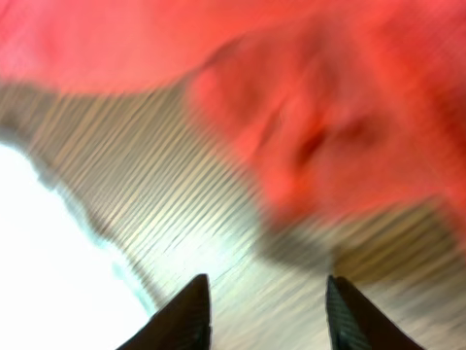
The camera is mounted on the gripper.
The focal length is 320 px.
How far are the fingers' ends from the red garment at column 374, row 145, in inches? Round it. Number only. 2
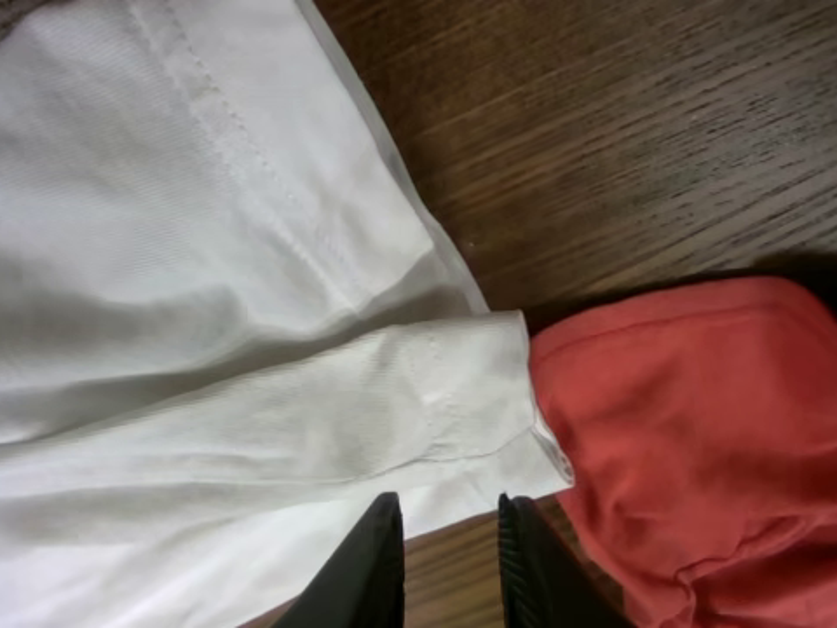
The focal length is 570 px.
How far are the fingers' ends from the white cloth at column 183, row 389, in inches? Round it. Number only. 3
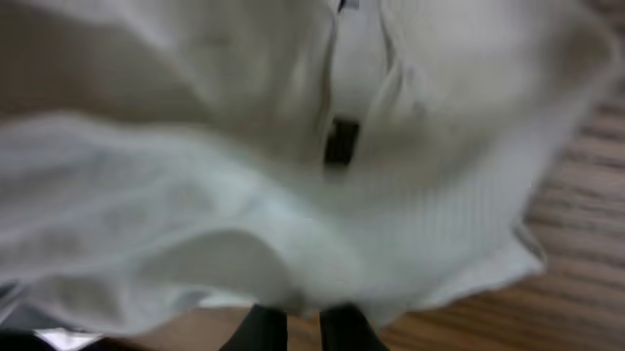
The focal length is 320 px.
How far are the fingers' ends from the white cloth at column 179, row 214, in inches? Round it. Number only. 2
